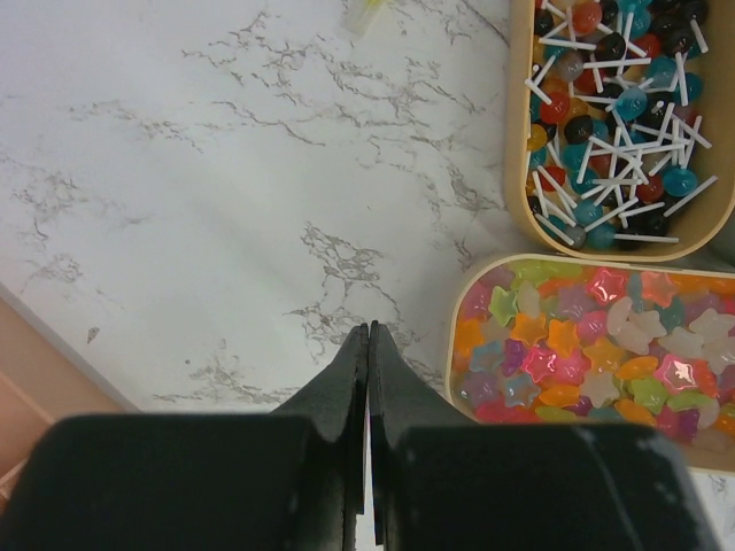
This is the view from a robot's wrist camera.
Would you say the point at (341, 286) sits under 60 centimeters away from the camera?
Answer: yep
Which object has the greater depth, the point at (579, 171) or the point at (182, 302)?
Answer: the point at (182, 302)
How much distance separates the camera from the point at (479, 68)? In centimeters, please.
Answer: 25 centimeters
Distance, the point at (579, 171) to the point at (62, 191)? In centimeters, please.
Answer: 30 centimeters
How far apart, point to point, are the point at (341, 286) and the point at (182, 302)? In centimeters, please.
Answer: 10 centimeters
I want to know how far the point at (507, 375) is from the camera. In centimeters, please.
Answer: 25 centimeters
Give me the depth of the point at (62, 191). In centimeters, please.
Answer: 27 centimeters
